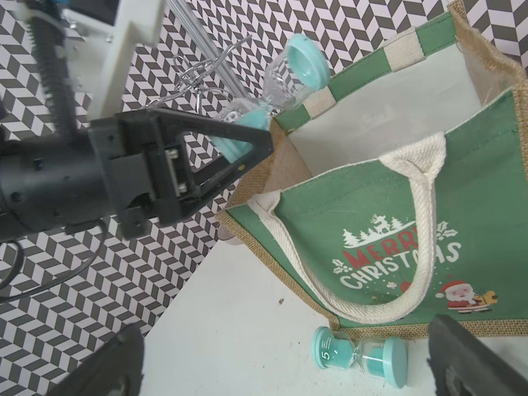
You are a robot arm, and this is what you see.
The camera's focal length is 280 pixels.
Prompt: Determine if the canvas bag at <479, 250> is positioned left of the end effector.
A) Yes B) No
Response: B

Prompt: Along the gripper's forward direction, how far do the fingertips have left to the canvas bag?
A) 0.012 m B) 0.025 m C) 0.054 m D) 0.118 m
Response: D

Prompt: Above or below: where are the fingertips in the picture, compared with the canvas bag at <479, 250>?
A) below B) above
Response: A

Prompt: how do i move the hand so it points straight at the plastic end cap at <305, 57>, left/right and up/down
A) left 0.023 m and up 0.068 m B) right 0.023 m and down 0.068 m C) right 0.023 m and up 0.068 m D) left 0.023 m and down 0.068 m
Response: C

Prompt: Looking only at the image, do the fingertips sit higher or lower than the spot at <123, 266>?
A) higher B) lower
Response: B

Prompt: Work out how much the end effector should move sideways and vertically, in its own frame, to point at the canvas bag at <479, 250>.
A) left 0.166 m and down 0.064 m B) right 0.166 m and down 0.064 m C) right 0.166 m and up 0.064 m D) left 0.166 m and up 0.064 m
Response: B

